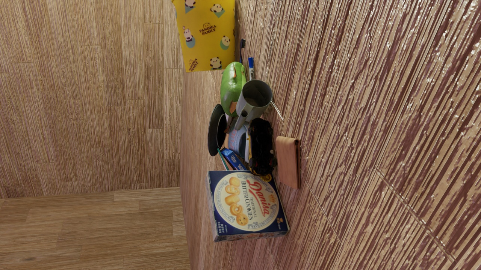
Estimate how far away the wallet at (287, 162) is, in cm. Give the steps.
Edge pixels: (287, 137), (287, 185)
Actual size ≈ 11.3 cm
Size in the image = 185 - 137 = 48 px
Focal length ≈ 340 px
Depth = focal length · actual size / size in the image = 340 · 11.3 / 48 = 80.0 cm
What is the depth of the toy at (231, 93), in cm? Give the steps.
Edge pixels: (237, 61), (226, 118)
Actual size ≈ 18.5 cm
Size in the image = √((237 - 226)² + (118 - 61)²) = 58 px
Depth = focal length · actual size / size in the image = 340 · 18.5 / 58 = 108.4 cm
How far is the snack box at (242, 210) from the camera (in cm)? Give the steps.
Edge pixels: (208, 206), (283, 206)
Actual size ≈ 18.7 cm
Size in the image = 283 - 208 = 75 px
Depth = focal length · actual size / size in the image = 340 · 18.7 / 75 = 84.8 cm
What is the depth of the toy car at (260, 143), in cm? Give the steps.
Edge pixels: (260, 118), (262, 176)
Actual size ≈ 15.4 cm
Size in the image = √((262 - 260)² + (176 - 118)²) = 58 px
Depth = focal length · actual size / size in the image = 340 · 15.4 / 58 = 90.3 cm
